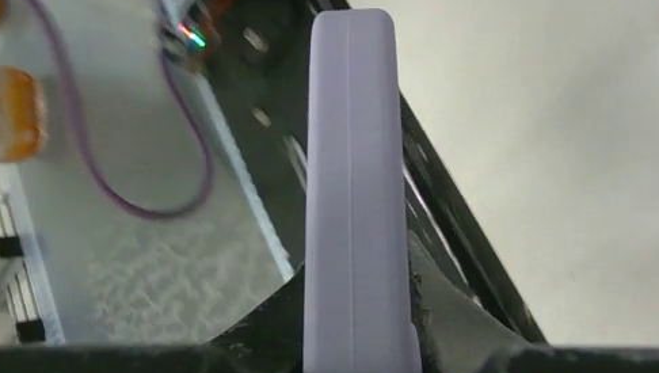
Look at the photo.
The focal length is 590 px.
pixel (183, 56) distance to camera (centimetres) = 47
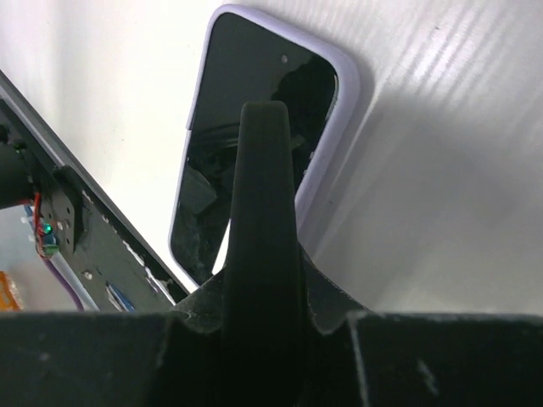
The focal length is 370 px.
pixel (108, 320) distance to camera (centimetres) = 3
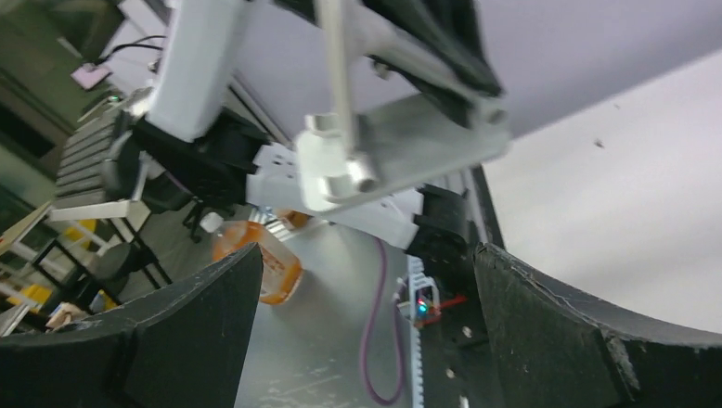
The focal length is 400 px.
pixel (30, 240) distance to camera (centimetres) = 380
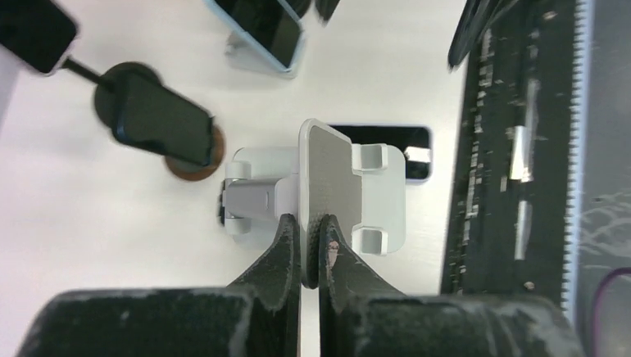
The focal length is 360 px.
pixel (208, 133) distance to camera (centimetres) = 46
